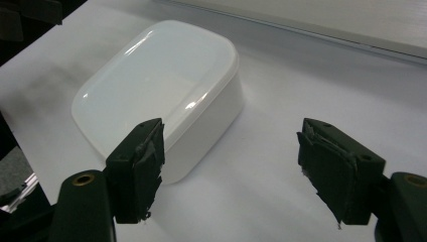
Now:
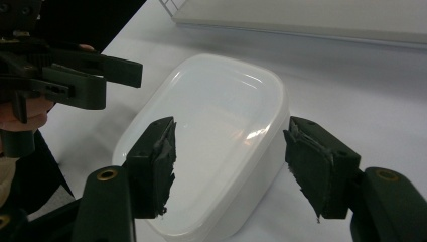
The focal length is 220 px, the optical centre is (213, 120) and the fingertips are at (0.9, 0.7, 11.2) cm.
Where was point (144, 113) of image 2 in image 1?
[105, 70]
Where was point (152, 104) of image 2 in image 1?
[115, 61]
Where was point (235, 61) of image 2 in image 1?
[198, 28]
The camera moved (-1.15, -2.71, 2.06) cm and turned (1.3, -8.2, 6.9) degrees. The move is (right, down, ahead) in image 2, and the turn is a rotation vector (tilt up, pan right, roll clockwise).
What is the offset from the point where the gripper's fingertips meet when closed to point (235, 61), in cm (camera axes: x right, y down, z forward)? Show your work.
In image 1: (198, 28)
Lens distortion: small
Corrected for the turn = (198, 28) rotated by (-1.3, 8.2, -6.9) degrees = (219, 35)
Shift in y = 35 - 61 = -26 px
Pixels from centre = 35 - 120 = -85 px
Depth = (focal length * move down - pixels from centre * move ahead) / shift = (220 * (-2.71) - (-85) * 2.06) / (-26) = (-596.2 - (-175.1)) / (-26) = -421.1 / (-26) = 16.2 cm
Right of the camera = (x - centre x) * depth / focal length = (235 - 213) * 16.2 / 220 = 1.6 cm
Down from the camera = (y - centre y) * depth / focal length = (61 - 120) * 16.2 / 220 = -4.3 cm
Offset = (right, down, depth) - fingertips = (1.6, -4.3, 16.2) - (0.9, 0.7, 11.2) = (0.7, -5.0, 5.0) cm
Between the fingers? no
